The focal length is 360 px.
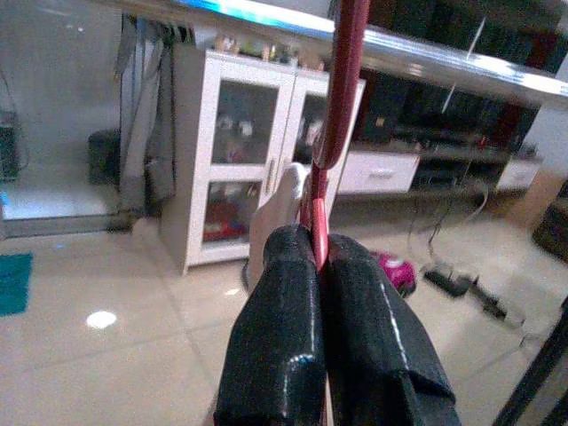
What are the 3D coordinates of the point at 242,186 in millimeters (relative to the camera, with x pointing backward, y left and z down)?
(-1403, 173, -94)

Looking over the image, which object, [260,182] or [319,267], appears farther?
[260,182]

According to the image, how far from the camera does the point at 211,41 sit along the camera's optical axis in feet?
4.250

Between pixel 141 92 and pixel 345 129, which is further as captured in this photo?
pixel 141 92

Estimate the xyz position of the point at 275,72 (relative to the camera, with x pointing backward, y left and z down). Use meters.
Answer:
(-1.216, 0.039, -0.468)

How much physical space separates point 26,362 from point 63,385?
13.0 centimetres

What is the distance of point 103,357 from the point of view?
100.1cm

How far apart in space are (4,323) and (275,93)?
1.088 meters

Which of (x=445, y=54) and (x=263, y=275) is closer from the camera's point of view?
(x=263, y=275)

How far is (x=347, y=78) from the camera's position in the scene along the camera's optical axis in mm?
66

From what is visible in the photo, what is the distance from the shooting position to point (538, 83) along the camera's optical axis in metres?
0.300

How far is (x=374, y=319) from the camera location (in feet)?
0.202

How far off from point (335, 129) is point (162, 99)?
53.67 inches

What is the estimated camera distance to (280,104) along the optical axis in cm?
127.3

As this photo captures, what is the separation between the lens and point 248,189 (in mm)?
1417

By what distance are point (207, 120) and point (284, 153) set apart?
0.330 meters

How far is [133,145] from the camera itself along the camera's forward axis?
4.286 ft
